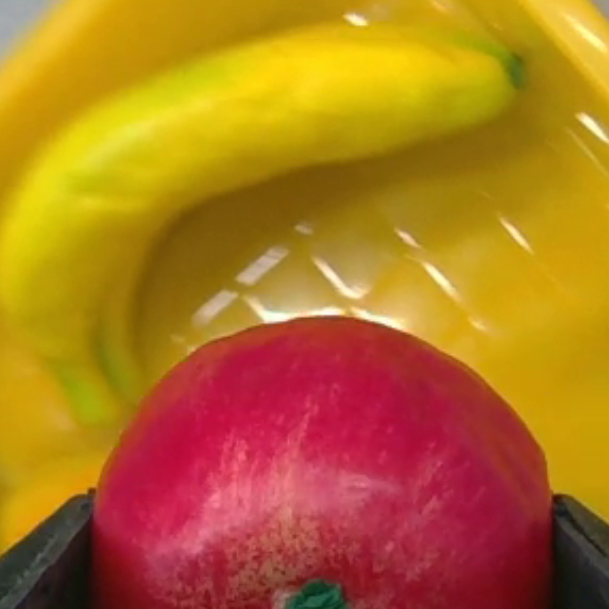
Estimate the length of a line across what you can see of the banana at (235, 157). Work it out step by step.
Physical span: about 13.2 cm
Endpoints: (19, 331), (401, 25)
Span in pixels = sqrt((401 - 19)^2 + (331 - 25)^2) = 489 px
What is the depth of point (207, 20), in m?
0.267
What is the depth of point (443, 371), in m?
0.134
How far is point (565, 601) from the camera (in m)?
0.125
